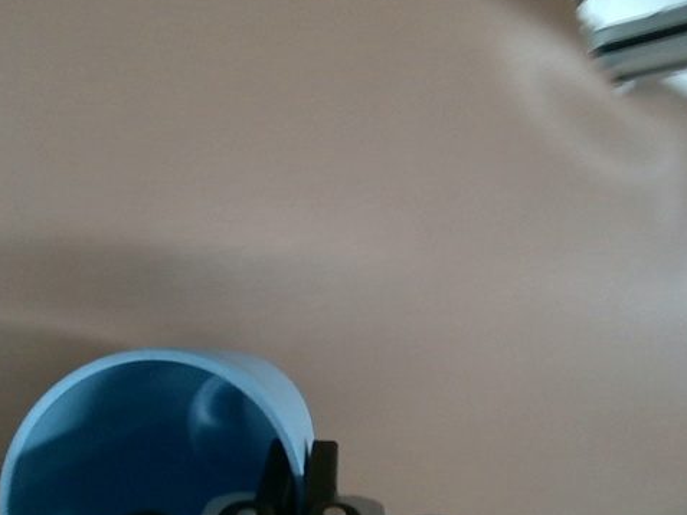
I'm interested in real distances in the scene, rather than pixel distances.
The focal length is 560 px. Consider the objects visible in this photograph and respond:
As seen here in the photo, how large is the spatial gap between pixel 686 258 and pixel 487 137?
37.7cm

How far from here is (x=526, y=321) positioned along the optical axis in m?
0.468

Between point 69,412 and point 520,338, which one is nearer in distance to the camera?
point 69,412

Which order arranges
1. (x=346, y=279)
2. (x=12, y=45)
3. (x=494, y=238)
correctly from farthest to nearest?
(x=494, y=238), (x=346, y=279), (x=12, y=45)

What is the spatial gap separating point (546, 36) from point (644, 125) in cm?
18.3

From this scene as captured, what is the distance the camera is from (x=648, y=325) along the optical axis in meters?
0.602

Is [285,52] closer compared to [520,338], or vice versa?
[285,52]

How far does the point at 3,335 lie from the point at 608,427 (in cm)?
54.5

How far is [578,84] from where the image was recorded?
19.74 inches

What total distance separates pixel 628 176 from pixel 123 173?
49.1cm

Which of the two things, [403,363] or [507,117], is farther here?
[507,117]

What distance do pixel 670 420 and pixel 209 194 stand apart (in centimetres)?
61.5

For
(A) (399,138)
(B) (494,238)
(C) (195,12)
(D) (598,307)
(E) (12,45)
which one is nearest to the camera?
(E) (12,45)

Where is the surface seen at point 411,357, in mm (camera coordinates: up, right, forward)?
(-70, 47, 388)

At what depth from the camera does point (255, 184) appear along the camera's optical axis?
31.2 centimetres

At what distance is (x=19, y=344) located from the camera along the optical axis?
0.799ft

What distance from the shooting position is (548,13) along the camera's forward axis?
1.539 feet

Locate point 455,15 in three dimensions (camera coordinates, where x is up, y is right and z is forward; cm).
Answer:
(17.2, 8.0, 40.4)

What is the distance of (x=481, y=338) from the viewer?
1.422 feet

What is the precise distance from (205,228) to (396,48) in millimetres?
180

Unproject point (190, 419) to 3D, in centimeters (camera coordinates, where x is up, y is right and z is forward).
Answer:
(-6.5, -6.1, 21.9)

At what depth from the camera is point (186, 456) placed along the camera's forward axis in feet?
0.689

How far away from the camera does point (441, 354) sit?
40.7 centimetres
